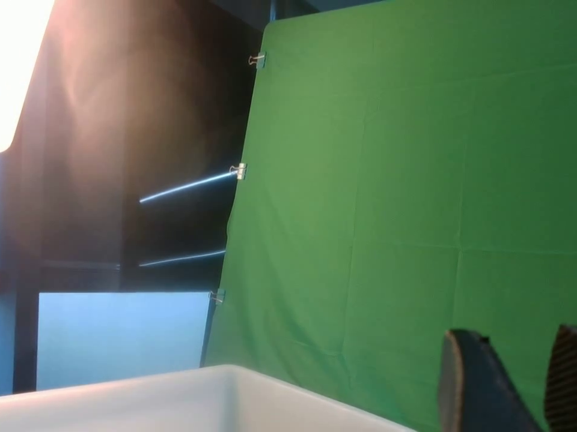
From the lens, the surface at 190,336 is about 1.188 m away.
Looking at the surface at 369,228 and the surface at 467,240, the camera sits closer to the surface at 467,240.
Measured from the camera, the surface at 116,120 is 1.079 m away.
Comparing the surface at 255,170 and the surface at 561,26, the smaller distance from the camera belongs to the surface at 561,26.
The estimated depth of the surface at 19,268 from the camera is 0.962 m.
The straight-line distance between the surface at 467,240 and the surface at 116,120 is 0.701 m.
The direct distance between the surface at 561,26 and the surface at 255,170 works out to 0.570 m.
